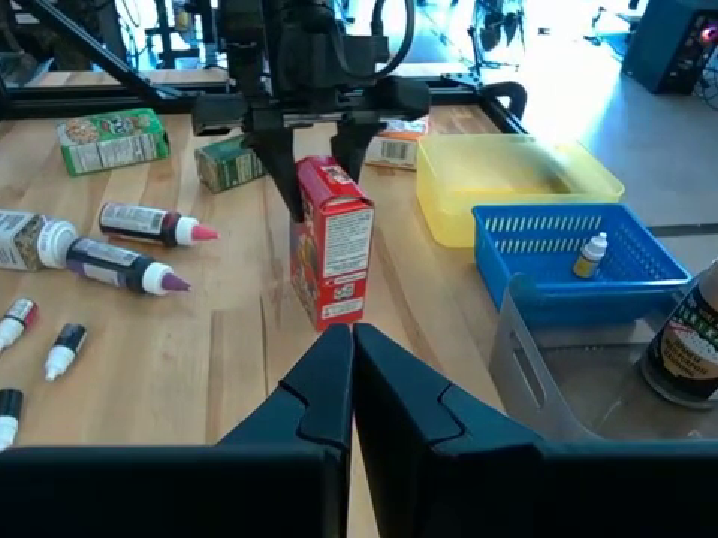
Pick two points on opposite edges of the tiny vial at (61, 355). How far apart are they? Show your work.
Actual size ≈ 4.8 cm
Endpoints: (48, 380), (79, 324)
Size in pixels = √((79 − 48)² + (380 − 324)²) = 64 px
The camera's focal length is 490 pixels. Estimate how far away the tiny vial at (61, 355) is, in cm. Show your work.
Depth = focal length × actual size / size in pixels = 490 × 4.8 / 64 = 36.8 cm
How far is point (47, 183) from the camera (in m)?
0.577
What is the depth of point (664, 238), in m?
1.910
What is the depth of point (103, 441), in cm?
33.3
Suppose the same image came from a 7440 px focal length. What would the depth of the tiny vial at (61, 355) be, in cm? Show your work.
Depth = focal length × actual size / size in pixels = 7440 × 4.8 / 64 = 558.0 cm
